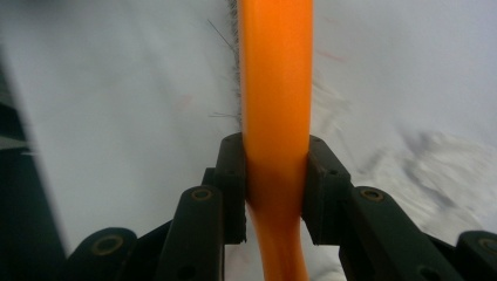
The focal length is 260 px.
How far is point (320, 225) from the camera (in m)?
0.078
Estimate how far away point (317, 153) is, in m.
0.088
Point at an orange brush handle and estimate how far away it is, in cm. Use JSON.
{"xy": [274, 20], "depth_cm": 7.7}
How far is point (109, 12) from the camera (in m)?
0.186
